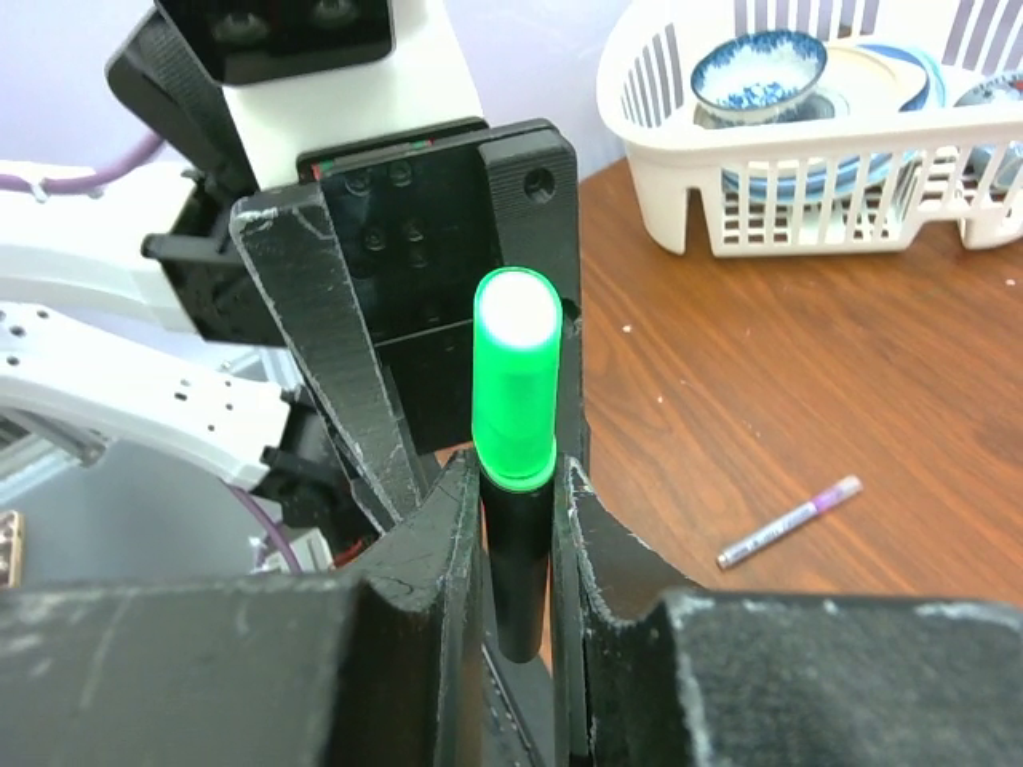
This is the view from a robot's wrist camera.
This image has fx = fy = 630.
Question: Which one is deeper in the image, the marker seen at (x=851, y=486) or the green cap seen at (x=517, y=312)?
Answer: marker

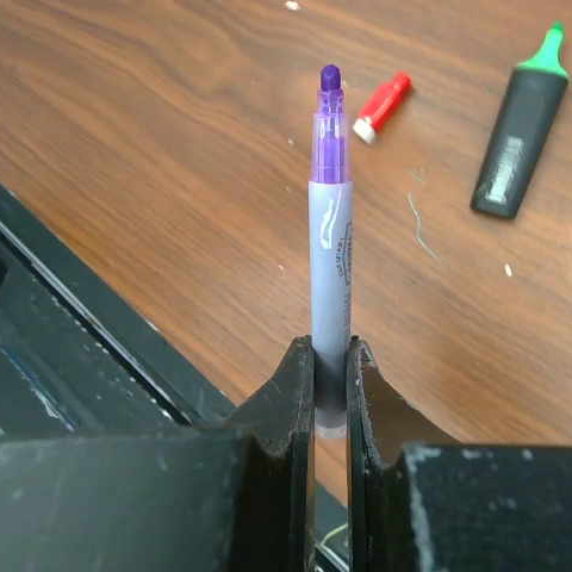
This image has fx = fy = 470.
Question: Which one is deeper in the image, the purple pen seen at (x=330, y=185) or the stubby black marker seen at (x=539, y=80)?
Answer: stubby black marker

